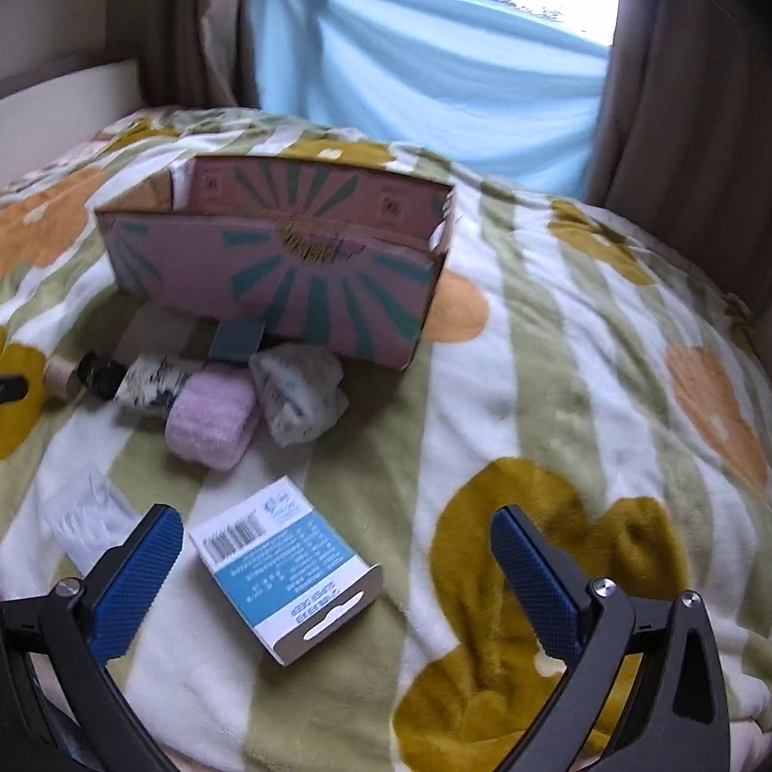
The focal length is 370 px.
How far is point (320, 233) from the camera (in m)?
0.213
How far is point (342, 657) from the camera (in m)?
0.157
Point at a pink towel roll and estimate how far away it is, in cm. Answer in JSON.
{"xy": [211, 425], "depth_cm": 22.0}
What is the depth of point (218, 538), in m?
0.175
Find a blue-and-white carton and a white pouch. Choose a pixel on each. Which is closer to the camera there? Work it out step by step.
Blue-and-white carton: at (287, 573), depth: about 16.5 cm
White pouch: at (301, 392), depth: about 22.7 cm
Comparison: 16.5 < 22.7
Closer to the camera: blue-and-white carton
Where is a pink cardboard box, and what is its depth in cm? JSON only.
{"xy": [275, 279], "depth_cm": 25.2}
